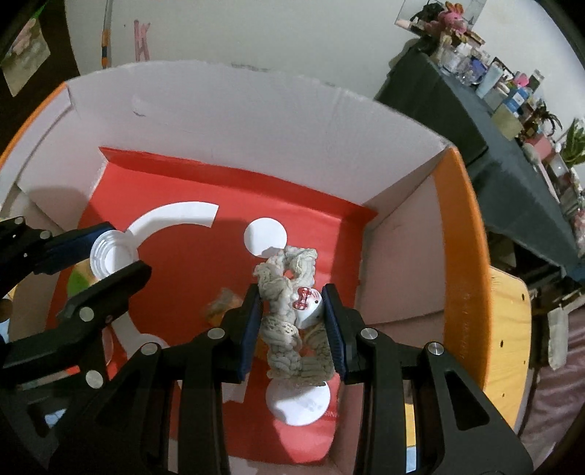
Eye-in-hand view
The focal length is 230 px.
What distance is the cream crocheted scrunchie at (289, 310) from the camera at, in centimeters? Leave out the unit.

10.3

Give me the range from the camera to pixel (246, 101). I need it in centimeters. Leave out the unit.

10.5

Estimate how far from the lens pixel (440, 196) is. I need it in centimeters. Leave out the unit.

10.0

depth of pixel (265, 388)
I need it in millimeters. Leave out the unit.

121

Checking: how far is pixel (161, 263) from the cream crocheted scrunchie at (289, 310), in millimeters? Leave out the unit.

105

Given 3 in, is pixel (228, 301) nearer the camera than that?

no

